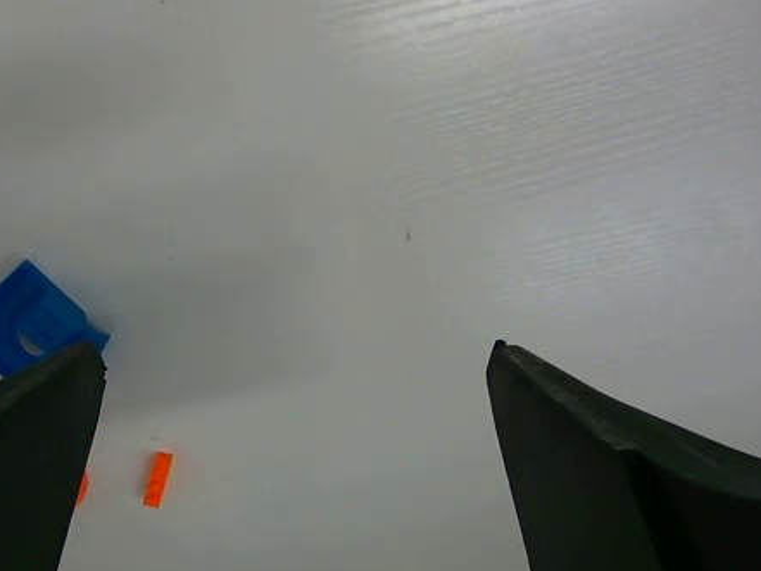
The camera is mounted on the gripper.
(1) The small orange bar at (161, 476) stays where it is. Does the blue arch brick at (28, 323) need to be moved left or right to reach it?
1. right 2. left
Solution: 1.
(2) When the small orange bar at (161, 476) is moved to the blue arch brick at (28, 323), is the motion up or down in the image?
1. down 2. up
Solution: 2.
